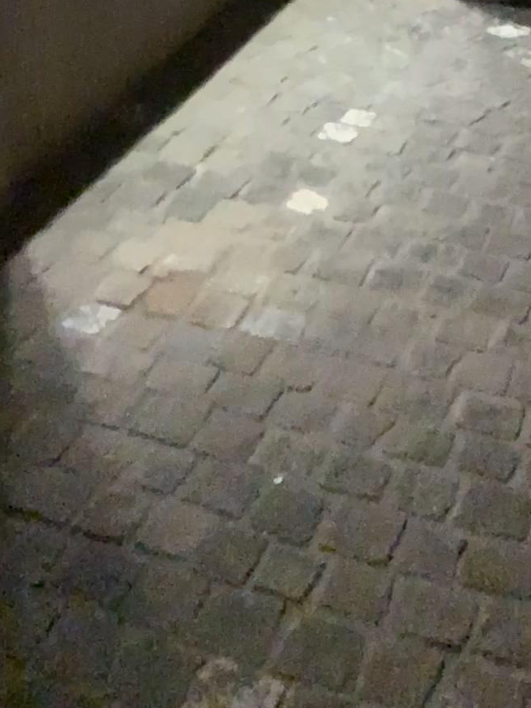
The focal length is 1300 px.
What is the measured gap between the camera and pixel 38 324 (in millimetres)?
2359

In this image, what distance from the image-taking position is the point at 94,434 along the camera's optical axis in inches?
83.0

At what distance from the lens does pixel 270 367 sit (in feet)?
7.42

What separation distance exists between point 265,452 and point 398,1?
82.5 inches

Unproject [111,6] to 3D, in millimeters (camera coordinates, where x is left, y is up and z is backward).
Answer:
(371, 827, -3070)

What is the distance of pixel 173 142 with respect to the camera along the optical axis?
2986 millimetres

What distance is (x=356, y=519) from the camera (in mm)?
1950

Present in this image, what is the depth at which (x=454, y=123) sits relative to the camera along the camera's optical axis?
3.06m

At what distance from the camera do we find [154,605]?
1.81 meters

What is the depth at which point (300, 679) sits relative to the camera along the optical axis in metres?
1.72

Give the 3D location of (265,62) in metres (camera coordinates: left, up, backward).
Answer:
(0.01, 0.76, -3.37)

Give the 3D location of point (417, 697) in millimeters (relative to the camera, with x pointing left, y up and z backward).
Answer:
(-191, -424, -1693)

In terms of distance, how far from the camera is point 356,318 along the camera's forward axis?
7.82ft
